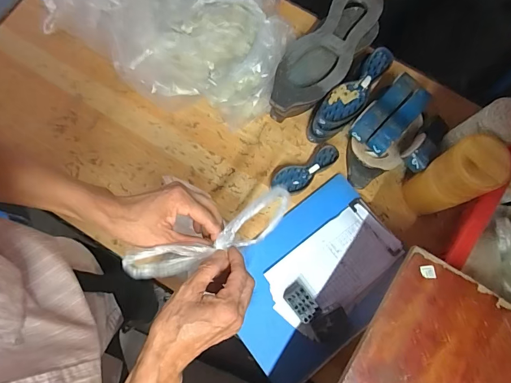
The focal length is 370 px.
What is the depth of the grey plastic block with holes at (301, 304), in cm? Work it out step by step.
Opposite edges: (288, 285), (314, 317)
Real size ≈ 6.6 cm
Size in the image = √((314 - 288)² + (317 - 285)²) = 41 px
Distance = focal length · real size / size in the image = 370 · 6.6 / 41 = 59.6 cm
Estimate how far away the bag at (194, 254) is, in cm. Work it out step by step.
Opposite edges: (127, 274), (288, 201)
Real size ≈ 20.7 cm
Size in the image = √((288 - 127)² + (274 - 201)²) = 177 px
Distance = focal length · real size / size in the image = 370 · 20.7 / 177 = 43.3 cm
